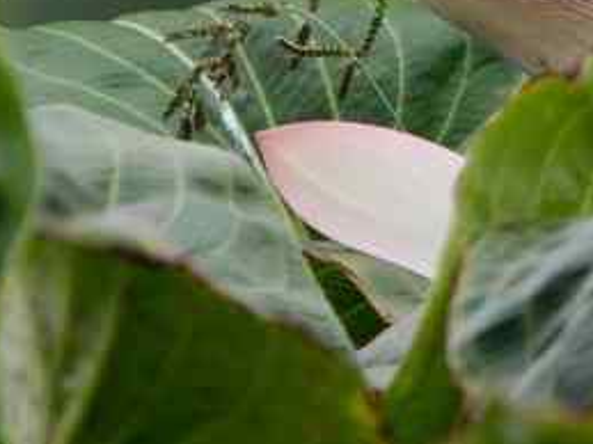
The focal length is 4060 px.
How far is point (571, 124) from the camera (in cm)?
77.5
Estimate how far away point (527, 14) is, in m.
1.122
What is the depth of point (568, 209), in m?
0.783
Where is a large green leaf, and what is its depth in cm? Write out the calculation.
Position in the image: (266, 74)
Endpoints: (10, 51), (518, 74)
Apparent size = √((518 − 10)² + (74 − 51)²) = 509 px
Actual size ≈ 12.7 cm
Depth = focal length × actual size / apparent size = 4060 × 12.7 / 509 = 101.3 cm
